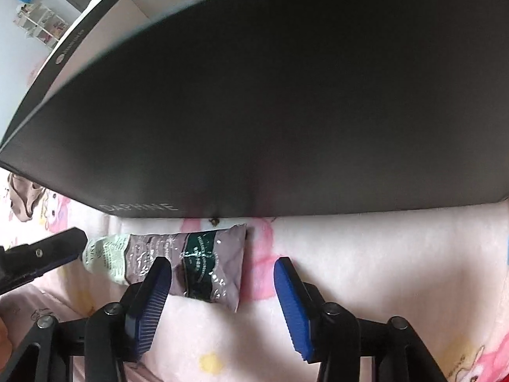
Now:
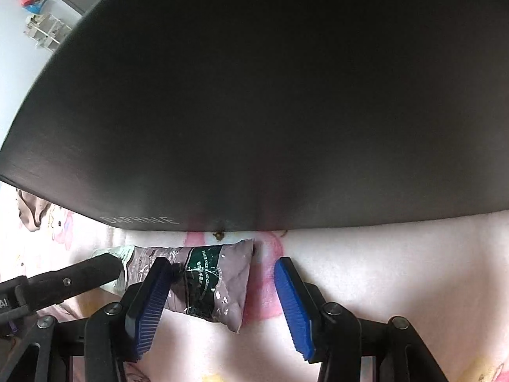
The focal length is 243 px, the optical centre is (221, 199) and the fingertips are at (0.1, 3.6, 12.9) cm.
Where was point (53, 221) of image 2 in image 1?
[47, 211]
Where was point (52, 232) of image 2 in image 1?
[45, 221]
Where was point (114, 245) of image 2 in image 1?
[110, 234]
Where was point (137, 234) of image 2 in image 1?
[134, 222]
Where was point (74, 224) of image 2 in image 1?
[69, 213]
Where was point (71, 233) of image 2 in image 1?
[65, 222]
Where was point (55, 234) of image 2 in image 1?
[48, 224]
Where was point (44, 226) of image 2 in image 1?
[36, 216]
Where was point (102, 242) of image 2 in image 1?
[96, 230]
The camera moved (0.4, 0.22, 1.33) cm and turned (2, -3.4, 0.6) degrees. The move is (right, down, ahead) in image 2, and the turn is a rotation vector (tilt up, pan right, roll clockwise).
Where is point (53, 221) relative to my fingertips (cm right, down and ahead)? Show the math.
Match in image 1: (47, 211)
Lens distortion: too large to triangulate
Depth ≈ 21.7 cm
Right of the camera ≈ -18.3 cm
Down from the camera ≈ 2.4 cm
Offset = (right, down, depth) - fingertips = (-18.3, 2.4, 21.7) - (0.1, 3.6, 12.9) = (-18.4, -1.2, 8.8) cm
Would closing now pinch that exact spot? no
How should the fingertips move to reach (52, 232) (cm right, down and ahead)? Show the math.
Match in image 1: (45, 221)
Lens distortion: too large to triangulate
Depth ≈ 21.4 cm
Right of the camera ≈ -18.3 cm
Down from the camera ≈ 3.6 cm
Offset = (right, down, depth) - fingertips = (-18.3, 3.6, 21.4) - (0.1, 3.6, 12.9) = (-18.4, 0.0, 8.5) cm
Would closing now pinch that exact spot? no
